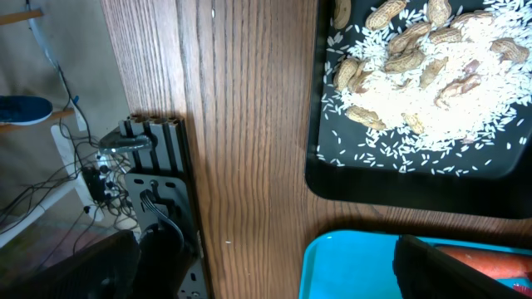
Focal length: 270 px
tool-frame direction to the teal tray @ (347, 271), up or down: down
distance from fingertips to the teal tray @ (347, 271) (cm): 27.1
